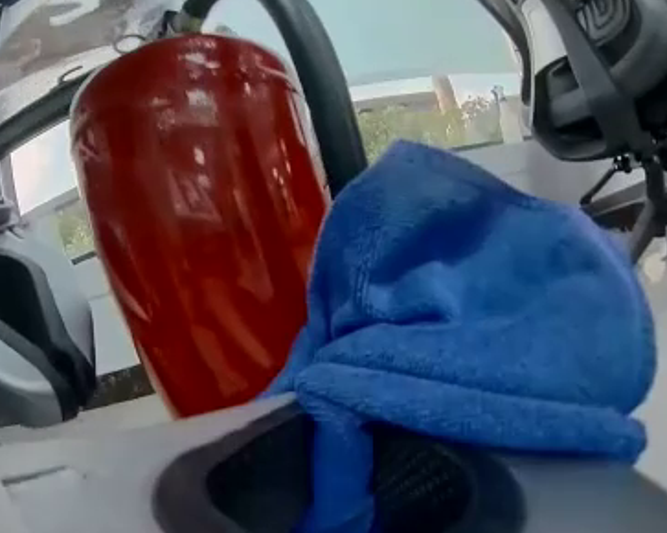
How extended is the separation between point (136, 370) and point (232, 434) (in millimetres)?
768

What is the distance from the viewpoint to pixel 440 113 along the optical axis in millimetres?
1080

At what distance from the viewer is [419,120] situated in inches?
42.12

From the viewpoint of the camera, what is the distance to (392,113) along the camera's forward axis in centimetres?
104.1

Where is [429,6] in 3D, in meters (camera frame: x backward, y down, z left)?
(-0.959, -1.212, -0.434)

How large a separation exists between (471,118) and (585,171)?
554 mm

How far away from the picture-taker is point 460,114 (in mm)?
1100

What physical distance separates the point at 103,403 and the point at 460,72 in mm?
1830

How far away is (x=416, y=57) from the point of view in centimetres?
100.5

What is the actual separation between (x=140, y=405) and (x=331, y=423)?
2.510ft

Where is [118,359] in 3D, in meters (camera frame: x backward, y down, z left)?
(-0.612, 0.245, 0.564)

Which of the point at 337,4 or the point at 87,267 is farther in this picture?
the point at 337,4

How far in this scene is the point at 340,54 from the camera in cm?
94.3

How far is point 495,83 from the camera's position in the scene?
3.592ft

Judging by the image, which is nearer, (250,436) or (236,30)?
(250,436)

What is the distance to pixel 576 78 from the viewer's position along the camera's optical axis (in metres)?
0.355
